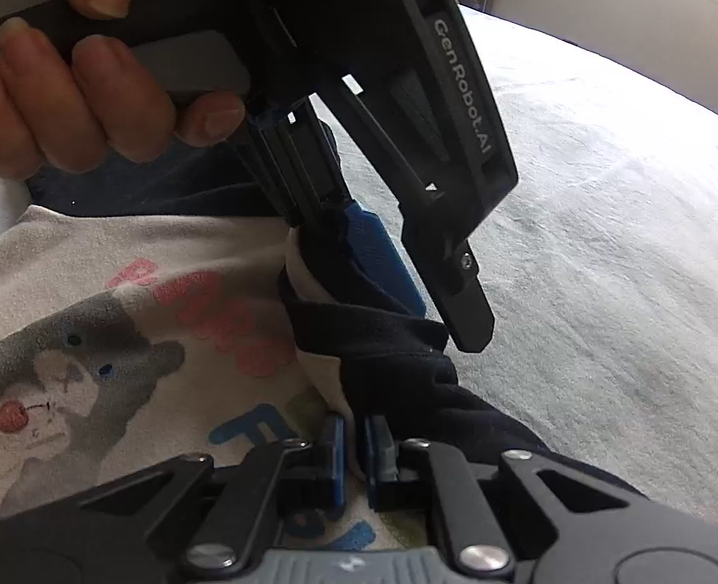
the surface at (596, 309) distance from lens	25.6 centimetres
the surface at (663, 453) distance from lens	18.2 centimetres
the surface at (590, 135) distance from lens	49.7 centimetres
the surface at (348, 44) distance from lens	10.7 centimetres
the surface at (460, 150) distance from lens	11.3 centimetres
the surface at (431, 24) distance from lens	9.4 centimetres
